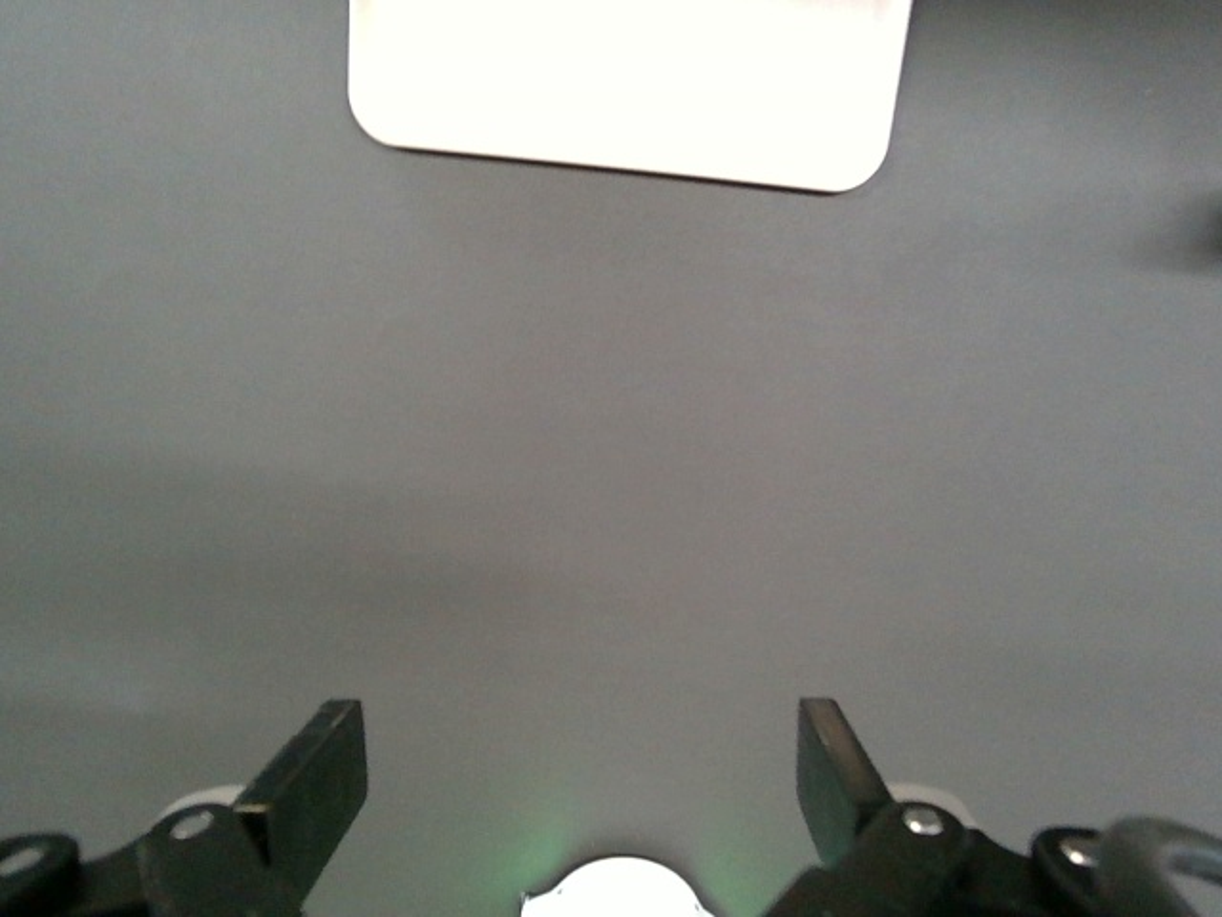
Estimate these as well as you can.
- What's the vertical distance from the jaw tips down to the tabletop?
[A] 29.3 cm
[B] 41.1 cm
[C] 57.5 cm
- [B] 41.1 cm
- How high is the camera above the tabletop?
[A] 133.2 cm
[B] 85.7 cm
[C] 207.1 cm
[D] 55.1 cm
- [D] 55.1 cm
